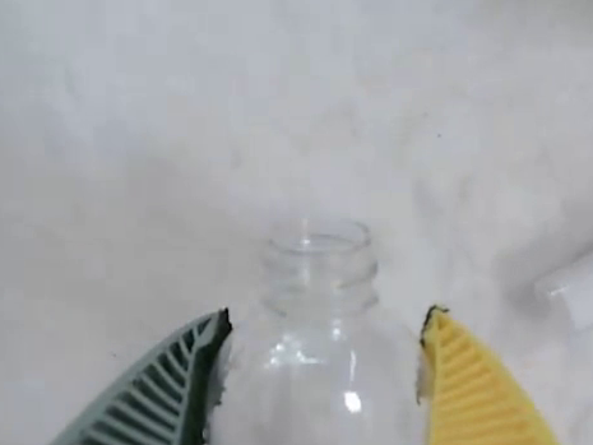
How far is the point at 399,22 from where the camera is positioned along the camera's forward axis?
155 mm

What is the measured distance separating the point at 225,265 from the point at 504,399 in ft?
0.287

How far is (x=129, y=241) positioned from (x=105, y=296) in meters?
0.018

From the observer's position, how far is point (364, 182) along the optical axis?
0.157 m

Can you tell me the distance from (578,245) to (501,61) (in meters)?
0.052

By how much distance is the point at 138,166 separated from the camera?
0.164m

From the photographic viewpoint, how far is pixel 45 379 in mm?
169

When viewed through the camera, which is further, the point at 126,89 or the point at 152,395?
the point at 126,89

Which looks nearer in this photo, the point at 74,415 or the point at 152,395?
the point at 152,395

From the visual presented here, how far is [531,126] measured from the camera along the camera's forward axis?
0.498ft

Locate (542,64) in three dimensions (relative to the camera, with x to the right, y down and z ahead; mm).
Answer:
(63, -41, 151)

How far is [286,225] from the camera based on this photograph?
6.28 inches

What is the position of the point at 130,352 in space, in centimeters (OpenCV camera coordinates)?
(-4.8, 3.8, 16.6)

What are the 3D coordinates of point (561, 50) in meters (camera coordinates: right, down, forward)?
(0.068, -0.044, 0.150)

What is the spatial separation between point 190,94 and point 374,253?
0.067 meters

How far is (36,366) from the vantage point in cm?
16.9

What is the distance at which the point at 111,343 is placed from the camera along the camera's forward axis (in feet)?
0.549

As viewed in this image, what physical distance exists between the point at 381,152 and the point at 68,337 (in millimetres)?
105

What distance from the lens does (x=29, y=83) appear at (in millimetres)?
167
